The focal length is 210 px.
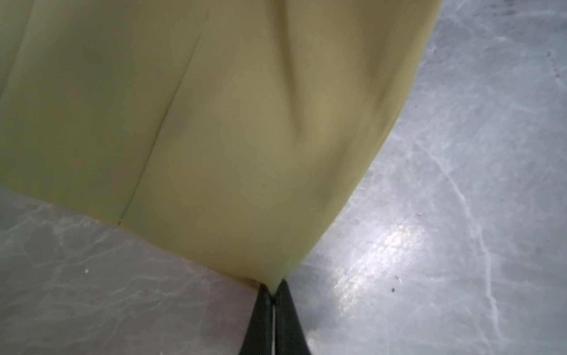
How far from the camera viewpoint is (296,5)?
9.4cm

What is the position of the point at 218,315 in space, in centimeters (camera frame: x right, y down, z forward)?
(-3.2, 6.2, 10.1)

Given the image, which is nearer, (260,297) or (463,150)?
(260,297)

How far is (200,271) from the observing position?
100 millimetres

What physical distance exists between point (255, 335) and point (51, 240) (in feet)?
0.366

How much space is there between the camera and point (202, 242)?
0.327 ft

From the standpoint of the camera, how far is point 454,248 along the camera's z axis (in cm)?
10.4

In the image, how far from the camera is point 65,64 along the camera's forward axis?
3.60 inches

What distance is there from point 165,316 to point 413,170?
0.137 m

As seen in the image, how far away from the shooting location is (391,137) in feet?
0.337

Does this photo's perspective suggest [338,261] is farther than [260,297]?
Yes

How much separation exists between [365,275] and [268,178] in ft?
0.208

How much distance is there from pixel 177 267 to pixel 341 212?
8.3 centimetres

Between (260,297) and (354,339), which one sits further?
(354,339)

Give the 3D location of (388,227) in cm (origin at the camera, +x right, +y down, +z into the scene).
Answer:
(5.0, 2.2, 10.3)

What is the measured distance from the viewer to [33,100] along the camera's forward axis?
0.091m

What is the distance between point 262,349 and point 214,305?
0.050m

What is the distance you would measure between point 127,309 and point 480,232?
0.567 feet

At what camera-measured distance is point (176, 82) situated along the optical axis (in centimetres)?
9.4

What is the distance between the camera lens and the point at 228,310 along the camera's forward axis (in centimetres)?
10.1

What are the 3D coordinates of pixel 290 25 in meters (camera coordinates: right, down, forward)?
(0.003, -0.065, 0.094)
